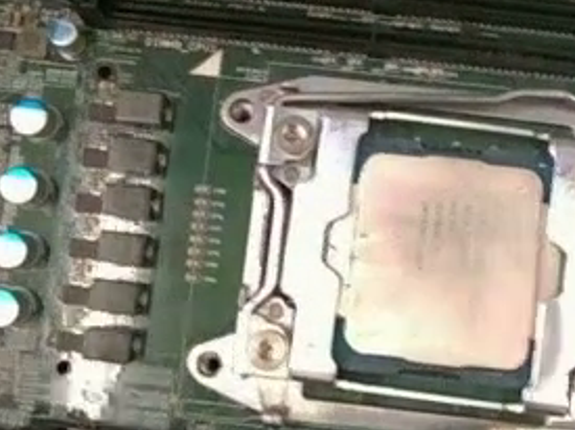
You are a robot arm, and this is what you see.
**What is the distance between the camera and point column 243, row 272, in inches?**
7.1 inches

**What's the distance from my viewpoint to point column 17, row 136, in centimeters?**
19.1 centimeters

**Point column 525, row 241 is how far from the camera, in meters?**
0.174 meters

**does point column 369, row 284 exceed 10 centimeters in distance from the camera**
Yes

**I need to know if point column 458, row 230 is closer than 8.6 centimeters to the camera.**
No

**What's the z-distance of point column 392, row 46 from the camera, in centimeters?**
18.5 centimeters

